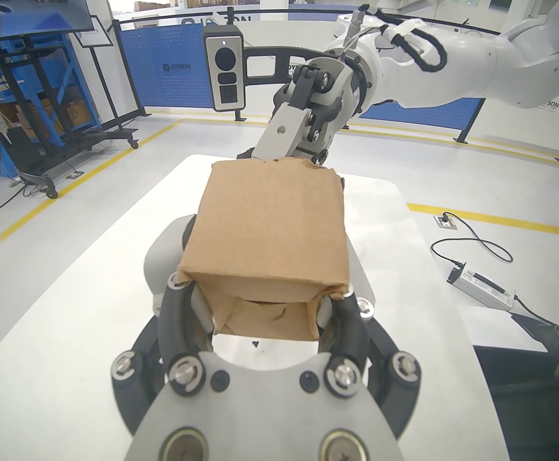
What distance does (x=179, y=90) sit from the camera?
2.752 m

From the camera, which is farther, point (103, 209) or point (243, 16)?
point (243, 16)

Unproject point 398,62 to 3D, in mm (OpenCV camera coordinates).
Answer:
(143, -187, 213)

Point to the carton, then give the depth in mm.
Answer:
(266, 228), 97 mm

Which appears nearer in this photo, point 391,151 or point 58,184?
point 58,184

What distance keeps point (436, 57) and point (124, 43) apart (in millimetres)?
3767

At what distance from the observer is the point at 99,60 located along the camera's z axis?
225.7cm

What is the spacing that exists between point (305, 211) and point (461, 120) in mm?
3567

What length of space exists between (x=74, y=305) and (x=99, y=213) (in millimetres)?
1422

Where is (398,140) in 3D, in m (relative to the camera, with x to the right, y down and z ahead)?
(1.563, -1.122, 2.421)

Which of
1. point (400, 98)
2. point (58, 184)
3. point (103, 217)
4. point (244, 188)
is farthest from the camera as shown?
point (58, 184)

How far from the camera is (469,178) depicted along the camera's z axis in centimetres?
180.1

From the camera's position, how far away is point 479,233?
4.194ft

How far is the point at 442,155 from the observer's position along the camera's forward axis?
2.142 meters

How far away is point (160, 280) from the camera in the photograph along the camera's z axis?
0.318 feet

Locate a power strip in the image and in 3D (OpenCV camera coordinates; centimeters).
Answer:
[481, 285], at (102.8, 24.6, 93.6)

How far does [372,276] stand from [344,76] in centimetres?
28.0

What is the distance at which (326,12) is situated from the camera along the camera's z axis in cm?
200.8

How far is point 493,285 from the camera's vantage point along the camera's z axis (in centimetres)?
92.7
